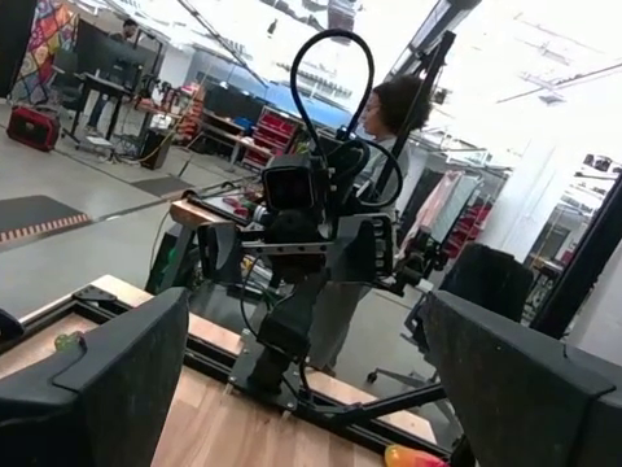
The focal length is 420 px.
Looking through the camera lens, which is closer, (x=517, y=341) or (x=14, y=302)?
(x=517, y=341)

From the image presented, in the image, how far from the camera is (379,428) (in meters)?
0.754

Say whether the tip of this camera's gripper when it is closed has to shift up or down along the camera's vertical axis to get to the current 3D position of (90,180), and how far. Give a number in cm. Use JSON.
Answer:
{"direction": "up", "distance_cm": 59.0}

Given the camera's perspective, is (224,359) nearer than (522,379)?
No

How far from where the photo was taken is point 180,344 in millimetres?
96

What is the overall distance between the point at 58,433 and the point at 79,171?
5194 mm

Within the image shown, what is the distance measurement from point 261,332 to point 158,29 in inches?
221.52

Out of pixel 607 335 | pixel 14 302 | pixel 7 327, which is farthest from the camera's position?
pixel 607 335

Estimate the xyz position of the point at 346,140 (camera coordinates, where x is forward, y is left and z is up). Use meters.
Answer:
(0.440, -0.036, 0.096)

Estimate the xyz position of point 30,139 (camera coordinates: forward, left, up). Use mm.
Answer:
(4587, 3256, 1092)

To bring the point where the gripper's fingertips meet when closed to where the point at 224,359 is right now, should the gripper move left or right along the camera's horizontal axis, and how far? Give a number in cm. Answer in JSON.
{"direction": "left", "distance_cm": 16.1}

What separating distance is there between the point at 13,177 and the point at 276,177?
13.709 feet

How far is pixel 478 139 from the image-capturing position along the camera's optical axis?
194.70 inches

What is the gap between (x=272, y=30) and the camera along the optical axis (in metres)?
5.143

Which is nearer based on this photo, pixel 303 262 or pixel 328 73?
pixel 303 262

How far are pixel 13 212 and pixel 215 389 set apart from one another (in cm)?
308.3

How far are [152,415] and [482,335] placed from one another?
0.219 ft

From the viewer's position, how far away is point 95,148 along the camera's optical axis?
5298 millimetres

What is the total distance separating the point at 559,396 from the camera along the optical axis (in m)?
0.066

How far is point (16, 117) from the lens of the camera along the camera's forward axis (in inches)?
177.46

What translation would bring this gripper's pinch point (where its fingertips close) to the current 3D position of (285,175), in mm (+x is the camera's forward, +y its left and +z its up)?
(297, 27, 76)

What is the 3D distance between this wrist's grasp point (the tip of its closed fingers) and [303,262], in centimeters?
30.7

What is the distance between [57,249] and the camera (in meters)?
2.705

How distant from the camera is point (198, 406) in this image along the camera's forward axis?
633 mm

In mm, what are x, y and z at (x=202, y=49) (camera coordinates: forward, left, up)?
(5305, 1402, 2364)

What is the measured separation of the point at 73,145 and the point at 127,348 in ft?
20.402

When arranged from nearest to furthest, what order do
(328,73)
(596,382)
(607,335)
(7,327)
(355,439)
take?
1. (596,382)
2. (7,327)
3. (355,439)
4. (607,335)
5. (328,73)
